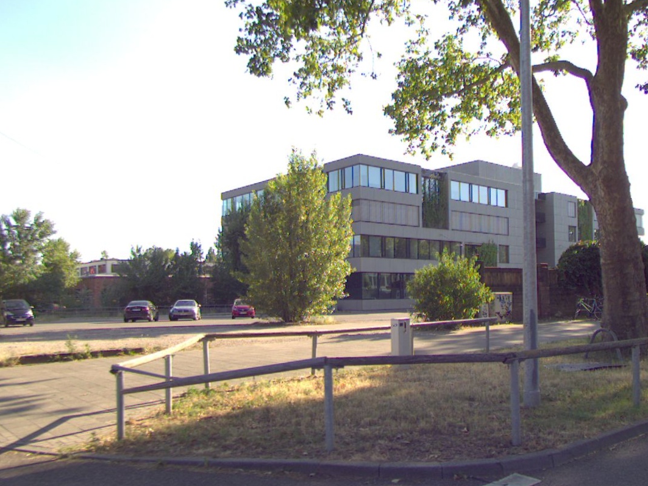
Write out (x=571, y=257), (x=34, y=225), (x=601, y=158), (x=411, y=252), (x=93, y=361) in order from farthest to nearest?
(x=411, y=252), (x=34, y=225), (x=571, y=257), (x=93, y=361), (x=601, y=158)

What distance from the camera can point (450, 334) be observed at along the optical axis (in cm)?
1804

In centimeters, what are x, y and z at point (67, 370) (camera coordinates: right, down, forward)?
(-497, 239, 1191)

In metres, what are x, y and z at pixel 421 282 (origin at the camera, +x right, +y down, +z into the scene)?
(3.44, 1.35, 21.09)

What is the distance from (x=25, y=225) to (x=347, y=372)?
53.8 metres

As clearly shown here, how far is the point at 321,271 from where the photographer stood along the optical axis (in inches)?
1344

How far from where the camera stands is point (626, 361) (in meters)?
10.6

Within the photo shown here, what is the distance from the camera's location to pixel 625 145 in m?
11.6

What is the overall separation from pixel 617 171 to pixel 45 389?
35.7ft

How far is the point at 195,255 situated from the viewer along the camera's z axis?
66877 millimetres

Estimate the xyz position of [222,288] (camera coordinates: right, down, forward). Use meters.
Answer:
(-11.40, 4.93, 68.80)

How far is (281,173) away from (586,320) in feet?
63.9

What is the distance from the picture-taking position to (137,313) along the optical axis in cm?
4054

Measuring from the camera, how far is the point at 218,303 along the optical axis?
225ft

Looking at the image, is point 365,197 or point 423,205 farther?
point 423,205

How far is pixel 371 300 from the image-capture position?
67006mm

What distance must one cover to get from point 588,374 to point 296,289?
24078 millimetres

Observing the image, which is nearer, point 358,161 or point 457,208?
point 358,161

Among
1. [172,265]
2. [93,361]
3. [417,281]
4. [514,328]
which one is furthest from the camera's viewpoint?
[172,265]

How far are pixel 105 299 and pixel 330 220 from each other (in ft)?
121

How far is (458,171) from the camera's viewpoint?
3017 inches

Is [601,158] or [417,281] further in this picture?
[417,281]

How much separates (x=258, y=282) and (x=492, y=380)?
26760 mm
